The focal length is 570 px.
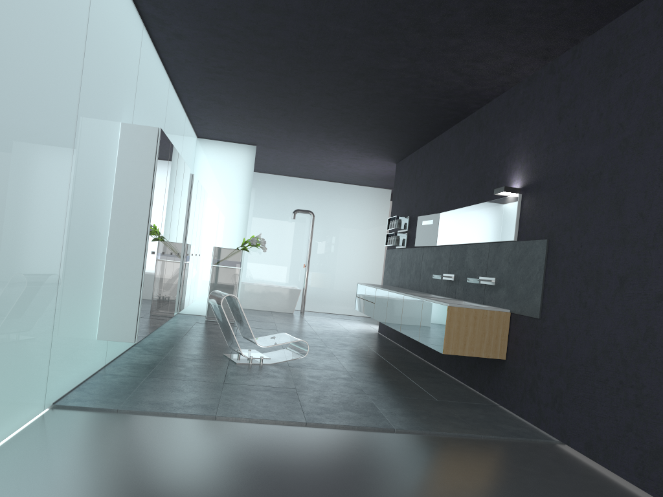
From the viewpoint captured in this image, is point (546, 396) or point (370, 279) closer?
point (546, 396)

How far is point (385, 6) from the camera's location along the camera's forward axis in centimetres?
528

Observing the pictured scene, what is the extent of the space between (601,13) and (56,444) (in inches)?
216

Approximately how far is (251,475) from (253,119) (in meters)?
7.61

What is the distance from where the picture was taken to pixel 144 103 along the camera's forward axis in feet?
22.3

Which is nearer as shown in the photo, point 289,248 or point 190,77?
point 190,77

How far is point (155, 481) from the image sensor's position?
338cm

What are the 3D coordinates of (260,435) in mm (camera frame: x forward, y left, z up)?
(4484, 554, -1361)

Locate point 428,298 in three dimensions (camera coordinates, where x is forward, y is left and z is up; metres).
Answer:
(7.16, -1.22, -0.47)

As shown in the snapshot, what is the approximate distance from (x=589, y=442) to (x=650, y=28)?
11.1 ft

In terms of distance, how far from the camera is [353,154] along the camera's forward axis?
12.3 metres

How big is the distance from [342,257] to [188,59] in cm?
980

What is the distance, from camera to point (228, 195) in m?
12.3

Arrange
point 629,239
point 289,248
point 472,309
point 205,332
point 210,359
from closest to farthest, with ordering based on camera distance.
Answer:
point 629,239 < point 472,309 < point 210,359 < point 205,332 < point 289,248

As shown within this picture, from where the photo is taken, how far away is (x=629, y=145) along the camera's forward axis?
15.3 feet

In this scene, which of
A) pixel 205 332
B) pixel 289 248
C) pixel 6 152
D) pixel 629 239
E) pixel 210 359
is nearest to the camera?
pixel 6 152

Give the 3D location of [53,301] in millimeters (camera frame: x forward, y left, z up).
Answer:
(4399, 2131, -313)

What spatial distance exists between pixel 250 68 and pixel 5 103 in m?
4.54

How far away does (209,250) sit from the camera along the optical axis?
1229cm

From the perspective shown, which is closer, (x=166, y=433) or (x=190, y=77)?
(x=166, y=433)

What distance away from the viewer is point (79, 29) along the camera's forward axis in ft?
14.2

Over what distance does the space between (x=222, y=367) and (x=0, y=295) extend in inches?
146

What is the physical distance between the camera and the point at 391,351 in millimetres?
9918
